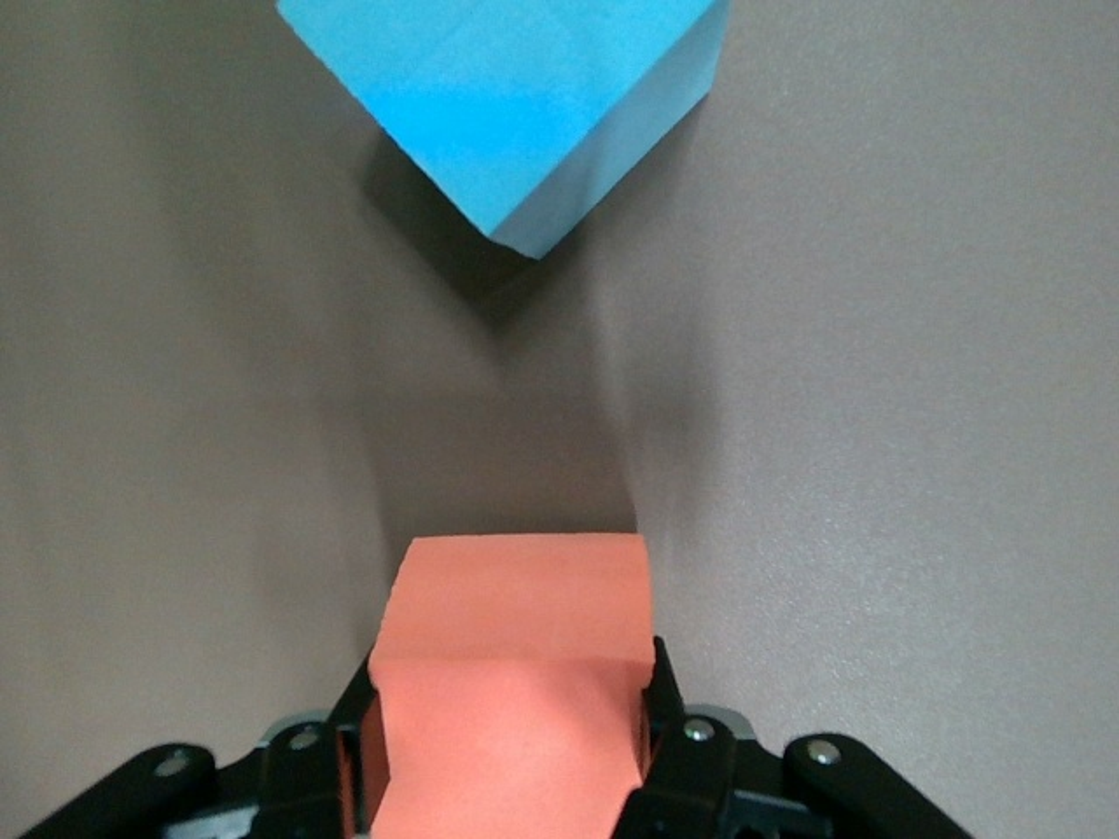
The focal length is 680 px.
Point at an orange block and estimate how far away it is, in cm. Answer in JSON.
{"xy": [511, 663], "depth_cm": 12.7}
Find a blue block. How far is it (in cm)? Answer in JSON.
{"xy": [527, 104], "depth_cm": 11.9}
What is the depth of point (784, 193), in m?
0.170
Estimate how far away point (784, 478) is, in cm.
18.1
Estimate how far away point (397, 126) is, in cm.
12.4
